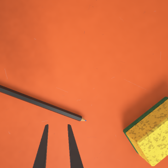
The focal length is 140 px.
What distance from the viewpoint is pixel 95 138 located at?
0.218 metres

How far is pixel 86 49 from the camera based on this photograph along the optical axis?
0.184 meters

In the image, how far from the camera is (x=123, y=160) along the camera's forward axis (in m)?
0.248

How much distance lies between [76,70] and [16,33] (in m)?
0.082

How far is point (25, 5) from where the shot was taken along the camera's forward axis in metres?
0.148

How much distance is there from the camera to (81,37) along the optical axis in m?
0.178

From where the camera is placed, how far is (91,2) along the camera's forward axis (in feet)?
0.574

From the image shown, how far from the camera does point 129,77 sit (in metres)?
0.216

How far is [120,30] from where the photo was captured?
19.7 cm

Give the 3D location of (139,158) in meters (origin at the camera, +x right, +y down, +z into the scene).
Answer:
(0.092, 0.129, 0.259)

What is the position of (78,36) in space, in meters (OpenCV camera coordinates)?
(-0.008, -0.058, 0.177)

